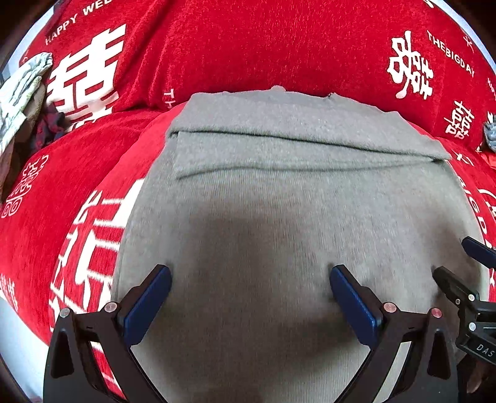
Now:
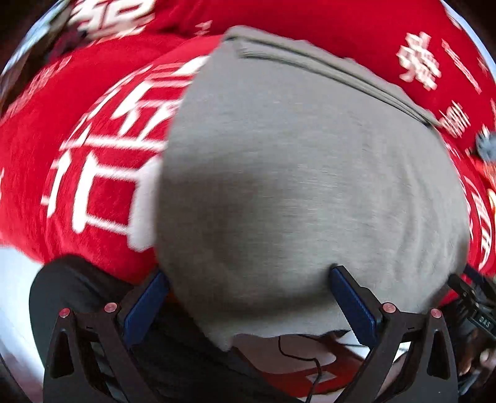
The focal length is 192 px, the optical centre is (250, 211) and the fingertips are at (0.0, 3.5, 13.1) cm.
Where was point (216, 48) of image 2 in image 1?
[161, 148]
